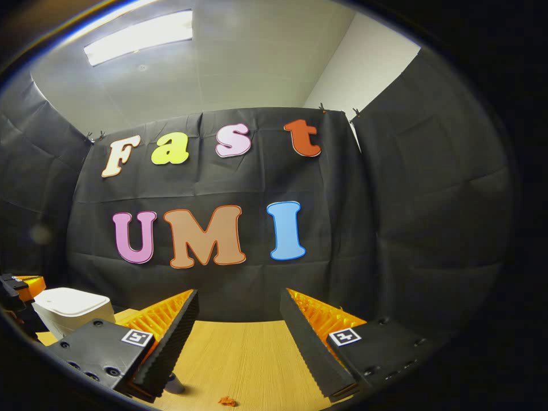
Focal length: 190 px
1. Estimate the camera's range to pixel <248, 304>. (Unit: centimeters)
77.1 cm.
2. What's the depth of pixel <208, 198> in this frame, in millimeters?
Close to 864 mm.
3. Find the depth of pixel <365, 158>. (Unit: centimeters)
103.5 cm, roughly.
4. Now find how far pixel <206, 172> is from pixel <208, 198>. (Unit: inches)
About 6.6 in.
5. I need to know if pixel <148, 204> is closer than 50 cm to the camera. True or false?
False.
